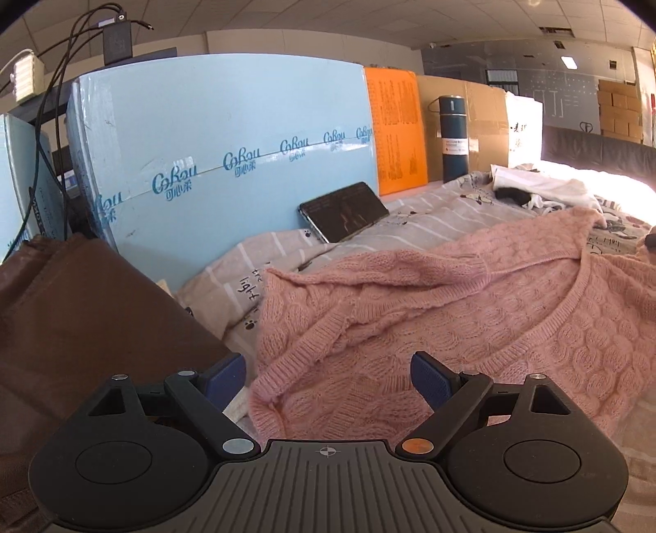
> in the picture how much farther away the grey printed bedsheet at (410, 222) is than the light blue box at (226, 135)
11.9 cm
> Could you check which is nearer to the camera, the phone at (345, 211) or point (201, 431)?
point (201, 431)
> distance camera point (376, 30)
370.6 cm
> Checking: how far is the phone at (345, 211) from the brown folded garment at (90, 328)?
36.2 cm
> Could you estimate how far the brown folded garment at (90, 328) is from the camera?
14.9 cm
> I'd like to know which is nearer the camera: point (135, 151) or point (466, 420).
point (466, 420)
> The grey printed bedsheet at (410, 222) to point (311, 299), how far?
25.7 cm
